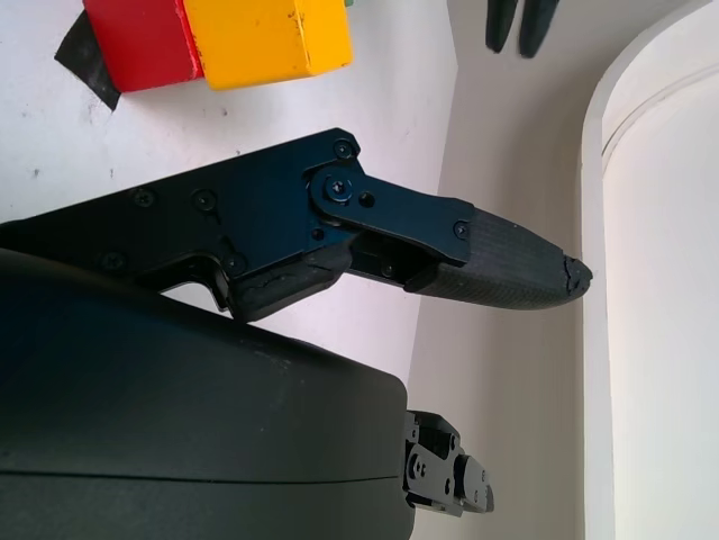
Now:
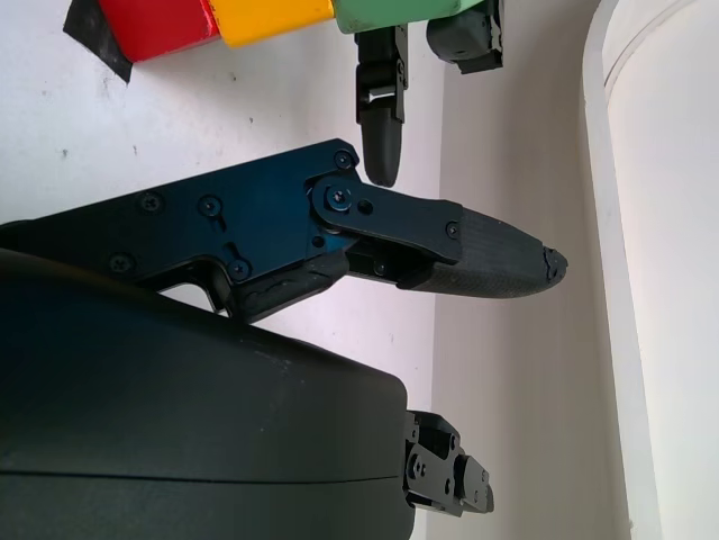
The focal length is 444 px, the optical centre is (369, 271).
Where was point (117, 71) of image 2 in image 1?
[104, 99]
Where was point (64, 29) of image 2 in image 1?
[56, 57]
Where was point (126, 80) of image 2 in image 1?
[112, 108]
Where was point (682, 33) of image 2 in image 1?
[679, 111]
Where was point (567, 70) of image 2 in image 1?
[569, 132]
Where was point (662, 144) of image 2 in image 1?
[653, 214]
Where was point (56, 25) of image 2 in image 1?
[48, 52]
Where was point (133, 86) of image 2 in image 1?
[118, 114]
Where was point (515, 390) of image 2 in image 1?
[485, 443]
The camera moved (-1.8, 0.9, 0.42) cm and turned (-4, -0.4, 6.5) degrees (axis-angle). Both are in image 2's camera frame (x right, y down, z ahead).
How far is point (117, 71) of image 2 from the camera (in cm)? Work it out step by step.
Same point in image 1: (104, 99)
Lens distortion: small
With the camera's turn undone = (104, 99) rotated by (4, 0.4, -6.5) degrees = (81, 95)
Disparity in x = 81 - 117 = -36 px
Pixels from centre = 81 - 369 = -288 px
Depth = (focal length * move right - pixels from centre * move ahead) / disparity = (444 * (-1.8) - (-288) * 0.42) / (-36) = (-799.2 - (-120.96)) / (-36) = -678.24 / (-36) = 18.8 cm
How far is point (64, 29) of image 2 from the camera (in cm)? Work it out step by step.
Same point in image 1: (56, 57)
Lens distortion: small
With the camera's turn undone = (56, 57) rotated by (4, 0.4, -6.5) degrees = (25, 57)
Disparity in x = 25 - 64 = -39 px
Pixels from centre = 25 - 369 = -344 px
Depth = (focal length * move right - pixels from centre * move ahead) / disparity = (444 * (-1.8) - (-344) * 0.42) / (-39) = (-799.2 - (-144.48)) / (-39) = -654.72 / (-39) = 16.8 cm
